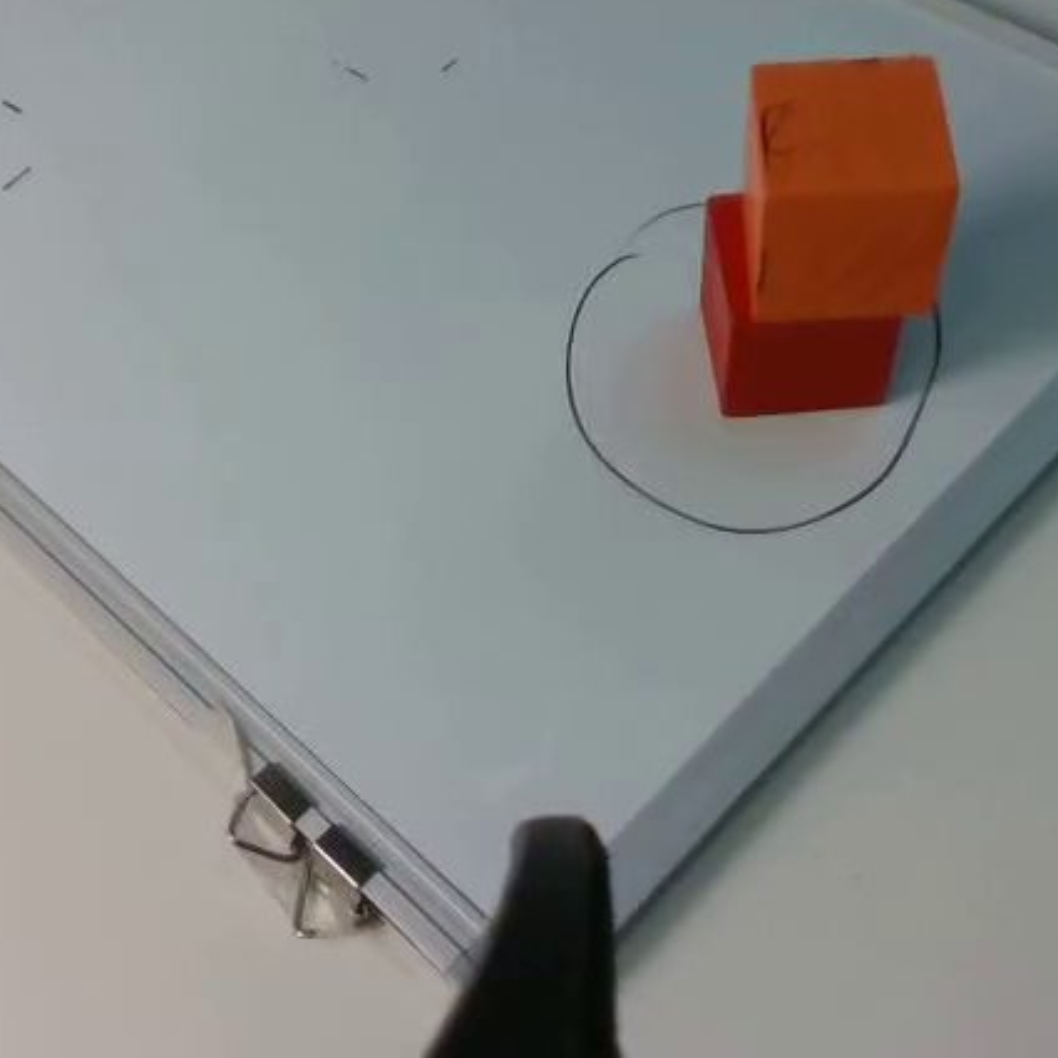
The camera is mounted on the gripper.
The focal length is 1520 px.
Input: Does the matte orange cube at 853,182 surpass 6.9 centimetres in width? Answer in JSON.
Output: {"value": false}
